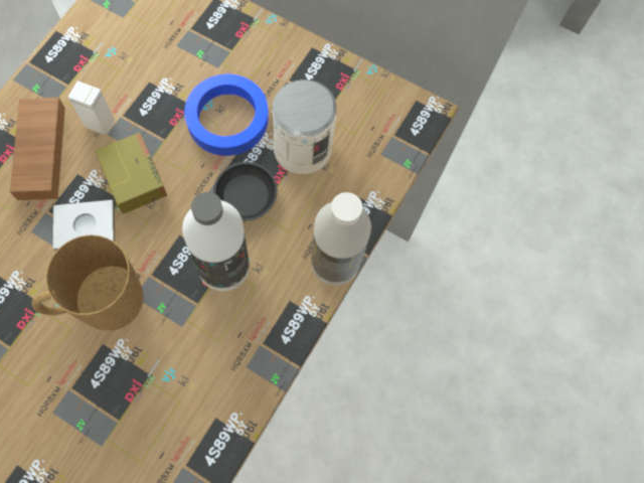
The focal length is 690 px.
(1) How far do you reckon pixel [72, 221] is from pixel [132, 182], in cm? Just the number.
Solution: 8.9
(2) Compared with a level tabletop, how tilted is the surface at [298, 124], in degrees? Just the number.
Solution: 0
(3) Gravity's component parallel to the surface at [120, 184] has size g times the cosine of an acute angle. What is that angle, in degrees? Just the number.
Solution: 90
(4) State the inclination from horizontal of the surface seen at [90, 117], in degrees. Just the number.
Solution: 90
